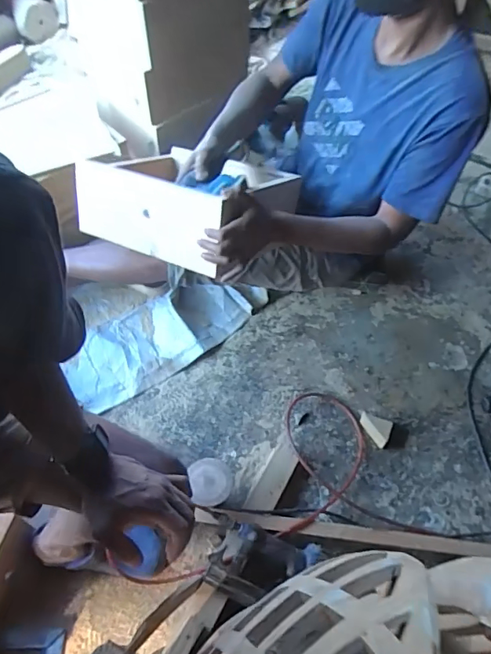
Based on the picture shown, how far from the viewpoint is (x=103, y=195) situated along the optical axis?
0.945 m

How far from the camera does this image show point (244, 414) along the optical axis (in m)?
1.172

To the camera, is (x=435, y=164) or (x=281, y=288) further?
(x=281, y=288)

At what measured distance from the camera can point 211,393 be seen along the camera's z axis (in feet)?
3.903

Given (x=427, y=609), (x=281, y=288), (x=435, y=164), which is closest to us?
(x=427, y=609)

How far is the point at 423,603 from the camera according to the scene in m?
0.407

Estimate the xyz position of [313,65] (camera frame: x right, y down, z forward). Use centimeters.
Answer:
(14.0, -54.1, 103.6)

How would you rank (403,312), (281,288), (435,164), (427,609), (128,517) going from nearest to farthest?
1. (427,609)
2. (128,517)
3. (435,164)
4. (281,288)
5. (403,312)

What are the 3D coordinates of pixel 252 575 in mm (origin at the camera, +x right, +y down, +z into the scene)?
(12, 462, 930)

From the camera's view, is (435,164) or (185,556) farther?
(185,556)

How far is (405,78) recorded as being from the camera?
2.877 ft

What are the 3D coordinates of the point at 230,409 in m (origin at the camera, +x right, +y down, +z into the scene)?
(-0.036, 0.194, 1.175)

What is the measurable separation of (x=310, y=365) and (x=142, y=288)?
1.606ft

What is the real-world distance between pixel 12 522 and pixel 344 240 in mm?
831

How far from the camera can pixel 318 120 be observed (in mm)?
1059

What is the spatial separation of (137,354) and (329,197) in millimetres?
592

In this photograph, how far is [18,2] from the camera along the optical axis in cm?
208.4

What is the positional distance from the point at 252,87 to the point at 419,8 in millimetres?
437

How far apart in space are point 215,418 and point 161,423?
0.407ft

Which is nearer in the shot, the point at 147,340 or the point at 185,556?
the point at 185,556

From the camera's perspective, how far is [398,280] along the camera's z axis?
1.423 metres

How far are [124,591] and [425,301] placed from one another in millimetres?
1010

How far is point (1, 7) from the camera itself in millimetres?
2089
